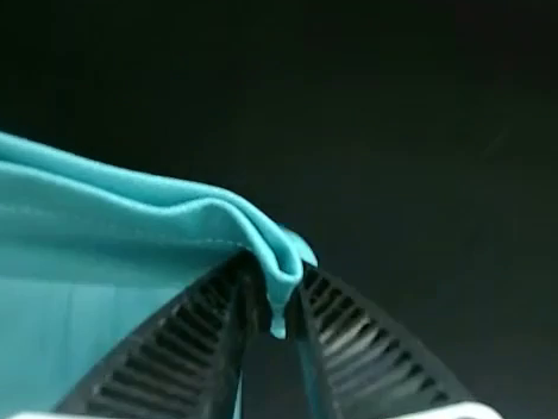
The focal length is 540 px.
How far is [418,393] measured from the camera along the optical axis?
0.285 feet

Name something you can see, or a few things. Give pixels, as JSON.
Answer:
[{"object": "T-shirt", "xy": [43, 244]}]

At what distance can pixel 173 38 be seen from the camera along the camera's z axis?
0.919ft

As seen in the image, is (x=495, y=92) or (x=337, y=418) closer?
(x=337, y=418)

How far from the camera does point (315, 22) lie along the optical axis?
304 millimetres

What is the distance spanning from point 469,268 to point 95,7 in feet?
0.795

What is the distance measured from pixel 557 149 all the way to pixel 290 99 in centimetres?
17.3

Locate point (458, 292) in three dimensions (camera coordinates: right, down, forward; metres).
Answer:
(0.099, 0.045, 0.297)

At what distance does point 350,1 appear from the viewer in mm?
312

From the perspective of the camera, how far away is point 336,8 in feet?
1.014

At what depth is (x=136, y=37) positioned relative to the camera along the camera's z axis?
275 mm

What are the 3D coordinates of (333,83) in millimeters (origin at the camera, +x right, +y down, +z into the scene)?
(31, -71, 300)

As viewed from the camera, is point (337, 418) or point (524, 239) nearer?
point (337, 418)

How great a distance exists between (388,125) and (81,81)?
0.164 m

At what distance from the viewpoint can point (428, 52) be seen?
1.049 ft

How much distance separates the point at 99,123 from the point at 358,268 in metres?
0.149

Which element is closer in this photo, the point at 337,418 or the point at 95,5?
the point at 337,418

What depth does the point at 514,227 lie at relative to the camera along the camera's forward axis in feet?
1.026
